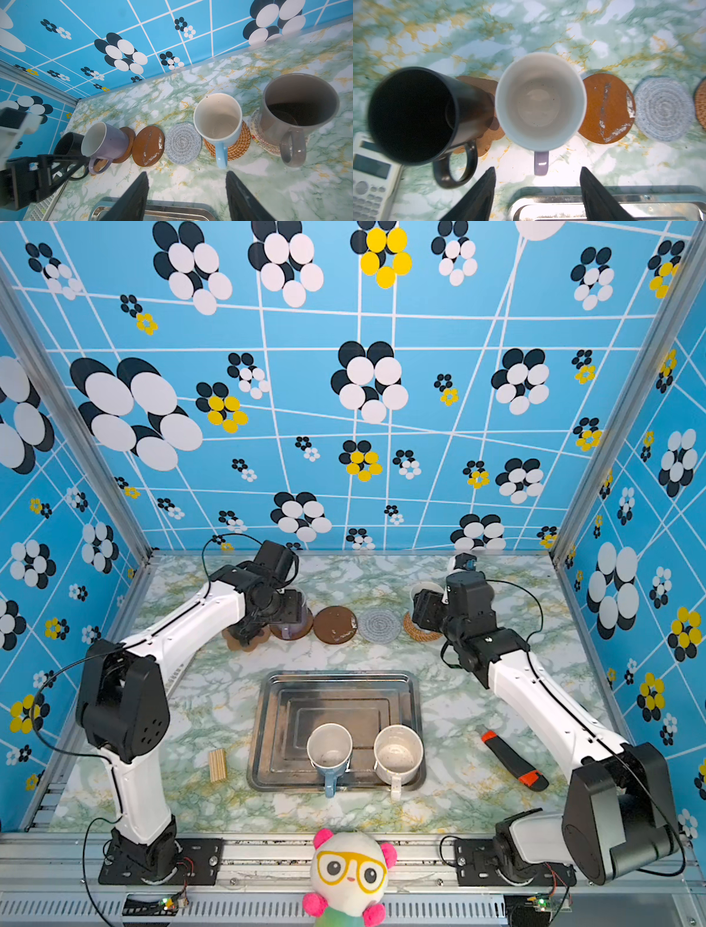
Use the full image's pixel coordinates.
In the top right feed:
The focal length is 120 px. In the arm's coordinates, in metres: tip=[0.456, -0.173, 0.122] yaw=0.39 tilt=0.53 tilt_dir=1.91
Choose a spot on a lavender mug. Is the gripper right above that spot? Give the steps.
Lavender mug: at (541, 99)
Where the gripper would land: (534, 157)
Offset right in the image ≈ 0.012 m
Offset up in the image ≈ 0.062 m
Image right, in the arm's axes = (cos(yaw), sin(yaw)) = (cos(0.39), sin(0.39)) = (0.925, 0.380)
Image up, in the arm's axes = (-sin(yaw), cos(yaw)) = (-0.380, 0.925)
Move = offset right × image right + offset up × image up = 0.012 × (0.925, 0.380) + 0.062 × (-0.380, 0.925) = (-0.012, 0.062) m
Target = tip + move = (0.456, -0.173) + (-0.012, 0.062) = (0.444, -0.111) m
Distance to move = √((-0.012)² + 0.062²) = 0.063 m
Lined up (within 0.02 m)? 0.063 ≥ 0.02, so no
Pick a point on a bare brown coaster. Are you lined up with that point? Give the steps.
Bare brown coaster: at (606, 109)
Where the gripper would land: (534, 157)
Offset right in the image ≈ 0.120 m
Offset up in the image ≈ 0.047 m
Image right, in the arm's axes = (cos(yaw), sin(yaw)) = (cos(0.39), sin(0.39)) = (0.925, 0.380)
Image up, in the arm's axes = (-sin(yaw), cos(yaw)) = (-0.380, 0.925)
Move = offset right × image right + offset up × image up = 0.120 × (0.925, 0.380) + 0.047 × (-0.380, 0.925) = (0.093, 0.089) m
Target = tip + move = (0.456, -0.173) + (0.093, 0.089) = (0.549, -0.084) m
Distance to move = √(0.093² + 0.089²) = 0.129 m
Lined up (within 0.02 m)? 0.129 ≥ 0.02, so no
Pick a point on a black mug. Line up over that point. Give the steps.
Black mug: at (410, 114)
Where the gripper would land: (534, 157)
Offset right in the image ≈ -0.138 m
Offset up in the image ≈ 0.040 m
Image right, in the arm's axes = (cos(yaw), sin(yaw)) = (cos(0.39), sin(0.39)) = (0.925, 0.380)
Image up, in the arm's axes = (-sin(yaw), cos(yaw)) = (-0.380, 0.925)
Move = offset right × image right + offset up × image up = -0.138 × (0.925, 0.380) + 0.040 × (-0.380, 0.925) = (-0.143, -0.015) m
Target = tip + move = (0.456, -0.173) + (-0.143, -0.015) = (0.313, -0.188) m
Distance to move = √((-0.143)² + (-0.015)²) = 0.144 m
Lined up before the move (within 0.02 m)? 0.144 ≥ 0.02, so no
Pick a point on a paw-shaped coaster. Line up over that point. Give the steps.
Paw-shaped coaster: at (477, 82)
Where the gripper would land: (534, 157)
Offset right in the image ≈ -0.096 m
Offset up in the image ≈ 0.090 m
Image right, in the arm's axes = (cos(yaw), sin(yaw)) = (cos(0.39), sin(0.39)) = (0.925, 0.380)
Image up, in the arm's axes = (-sin(yaw), cos(yaw)) = (-0.380, 0.925)
Move = offset right × image right + offset up × image up = -0.096 × (0.925, 0.380) + 0.090 × (-0.380, 0.925) = (-0.123, 0.047) m
Target = tip + move = (0.456, -0.173) + (-0.123, 0.047) = (0.333, -0.126) m
Distance to move = √((-0.123)² + 0.047²) = 0.132 m
Lined up before the move (within 0.02 m)? 0.132 ≥ 0.02, so no
